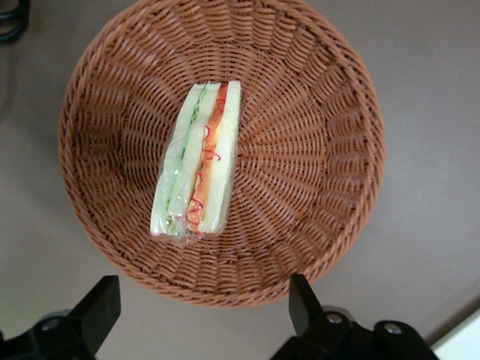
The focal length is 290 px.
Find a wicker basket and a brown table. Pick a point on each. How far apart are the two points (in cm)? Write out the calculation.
Wicker basket: pixel (315, 150), depth ≈ 29.3 cm
Brown table: pixel (427, 90), depth ≈ 29.0 cm
Offset across the image ≈ 12.7 cm
Depth offset = 29.3 - 29.0 = 0.3 cm
Straight-line distance = sqrt(offset across the image^2 + depth offset^2) = sqrt(12.7^2 + 0.3^2) = 12.7 cm
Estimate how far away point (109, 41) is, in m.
0.244
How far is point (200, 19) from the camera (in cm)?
25.8
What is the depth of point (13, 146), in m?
0.326
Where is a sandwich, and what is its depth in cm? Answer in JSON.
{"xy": [197, 160], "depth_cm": 22.1}
